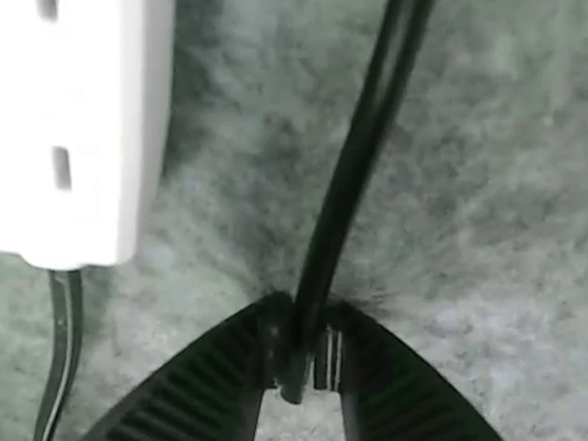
Which is closer to the camera if you compare the surface at (110, 61) and the surface at (301, 127)? Use a full sentence. Measured from the camera, the closer of the surface at (110, 61) and the surface at (301, 127) is the surface at (110, 61).
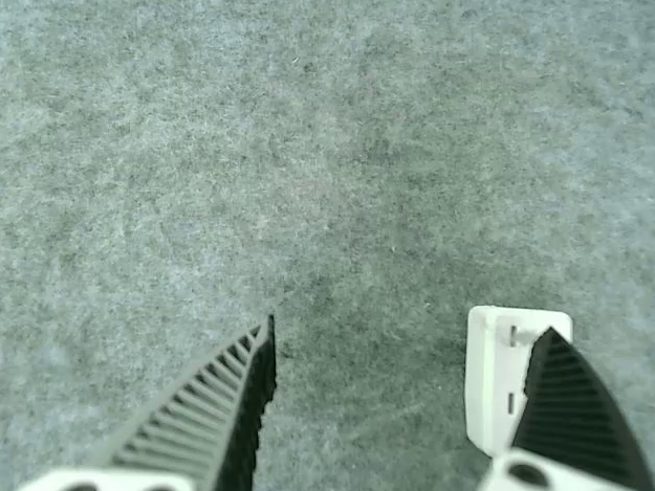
Which is closer to the camera if you compare the outlet block at (499, 379) and the surface at (541, 419)? Use a full sentence. Measured from the camera, the closer of the outlet block at (499, 379) and the surface at (541, 419) is the surface at (541, 419).
